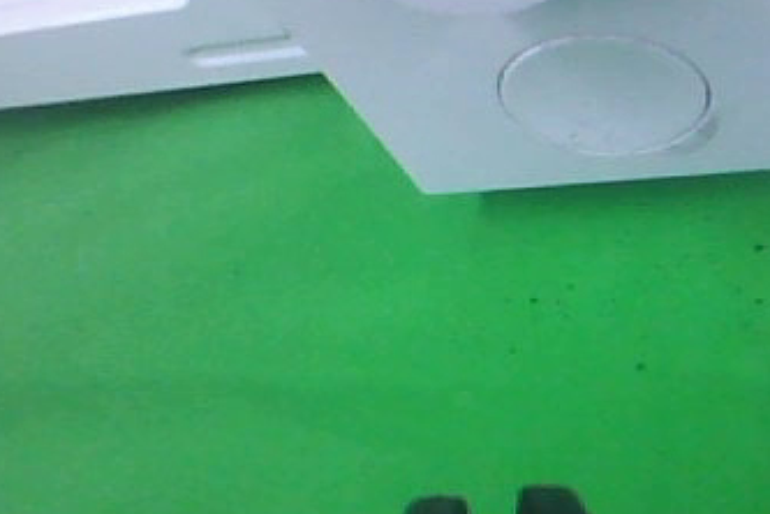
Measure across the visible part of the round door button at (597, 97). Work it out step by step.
True size: about 3.3 cm
Edge pixels: (498, 97), (708, 97)
Size in the image = 708 - 498 = 210 px
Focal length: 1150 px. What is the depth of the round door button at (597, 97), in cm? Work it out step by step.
Distance from the camera = focal length * true size / size in the image = 1150 * 3.3 / 210 = 18.1 cm
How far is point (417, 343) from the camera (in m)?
0.24
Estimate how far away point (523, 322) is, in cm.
23.7
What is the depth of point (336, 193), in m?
0.27
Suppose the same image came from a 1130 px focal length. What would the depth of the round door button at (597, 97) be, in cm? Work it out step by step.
Distance from the camera = focal length * true size / size in the image = 1130 * 3.3 / 210 = 17.8 cm
